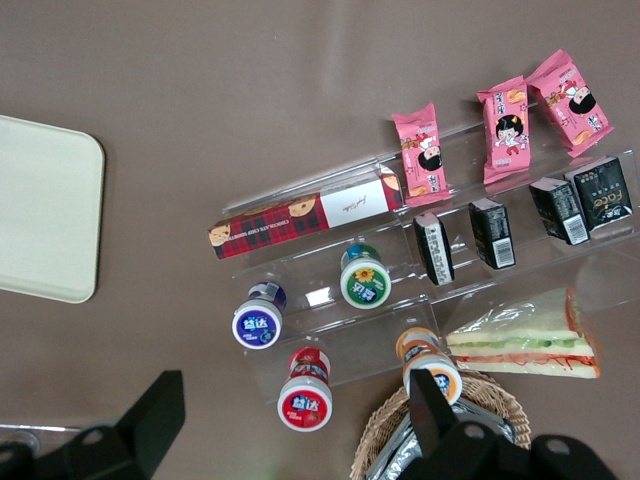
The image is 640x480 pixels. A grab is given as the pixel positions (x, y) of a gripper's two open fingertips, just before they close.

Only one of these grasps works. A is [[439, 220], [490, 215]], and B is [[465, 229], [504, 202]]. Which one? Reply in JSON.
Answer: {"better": "B", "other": "finger_hits_object"}

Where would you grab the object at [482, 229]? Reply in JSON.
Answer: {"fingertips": [[463, 256], [516, 207]]}

